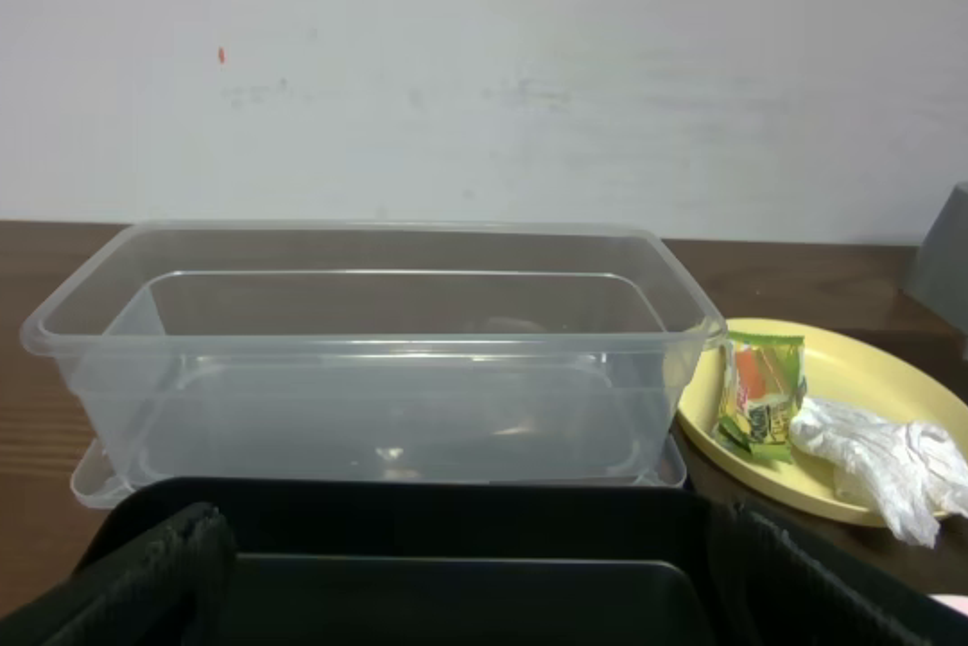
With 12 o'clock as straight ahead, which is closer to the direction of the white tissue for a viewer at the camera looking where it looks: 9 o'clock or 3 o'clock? 3 o'clock.
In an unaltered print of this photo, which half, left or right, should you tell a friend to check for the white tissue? Right.
